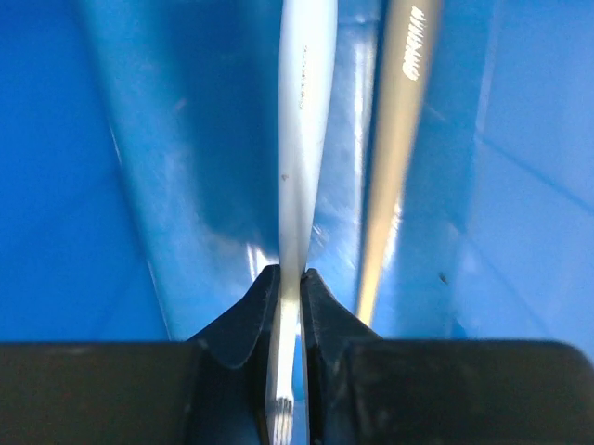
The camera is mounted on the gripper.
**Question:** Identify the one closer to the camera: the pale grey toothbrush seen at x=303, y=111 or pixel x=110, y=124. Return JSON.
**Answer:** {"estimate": "pale grey toothbrush seen at x=303, y=111"}

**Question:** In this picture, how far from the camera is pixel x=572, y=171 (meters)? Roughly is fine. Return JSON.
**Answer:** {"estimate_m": 0.10}

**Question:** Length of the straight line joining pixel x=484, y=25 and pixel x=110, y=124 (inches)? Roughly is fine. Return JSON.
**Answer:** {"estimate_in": 5}

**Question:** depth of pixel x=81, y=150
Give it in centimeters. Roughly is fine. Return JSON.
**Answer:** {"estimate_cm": 12}

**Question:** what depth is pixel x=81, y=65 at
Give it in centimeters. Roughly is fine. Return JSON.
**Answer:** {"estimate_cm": 12}

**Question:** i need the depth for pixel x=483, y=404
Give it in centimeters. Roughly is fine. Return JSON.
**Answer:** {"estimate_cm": 3}

